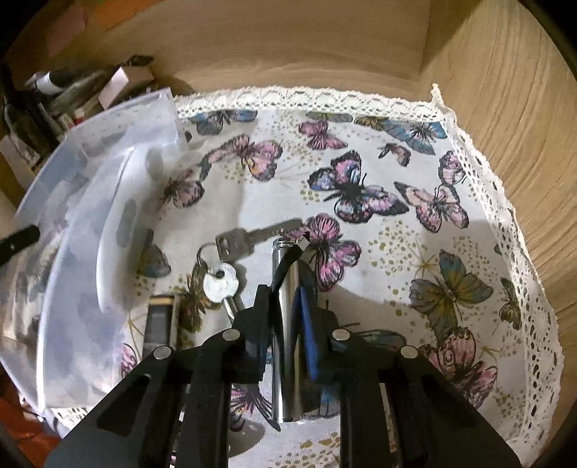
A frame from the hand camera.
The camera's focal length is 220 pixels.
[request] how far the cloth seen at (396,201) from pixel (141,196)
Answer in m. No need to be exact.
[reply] Around 0.20 m, point to point.
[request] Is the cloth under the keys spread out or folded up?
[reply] Spread out flat
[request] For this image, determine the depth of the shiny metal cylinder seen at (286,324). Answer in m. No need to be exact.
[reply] I'd estimate 0.10 m.
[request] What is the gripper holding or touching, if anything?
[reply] It seems to be a shiny metal cylinder.
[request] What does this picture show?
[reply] A dark gripper reaches over a lace-edged, butterfly-patterned cloth with keys and a shiny metal cylinder, beside a clear plastic bin.
